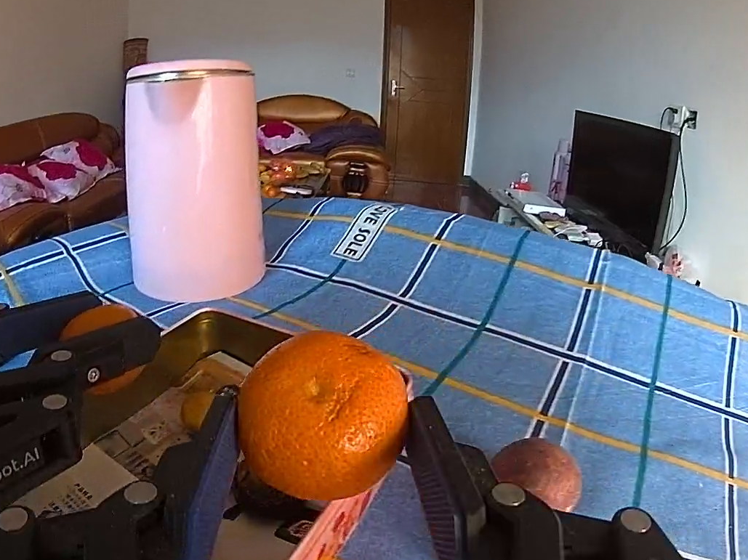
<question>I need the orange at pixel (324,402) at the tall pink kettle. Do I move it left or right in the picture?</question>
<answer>left</answer>
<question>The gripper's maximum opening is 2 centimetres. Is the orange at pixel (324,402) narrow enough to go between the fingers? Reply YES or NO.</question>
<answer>NO</answer>
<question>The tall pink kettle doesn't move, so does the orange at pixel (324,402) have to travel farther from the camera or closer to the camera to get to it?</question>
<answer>farther</answer>
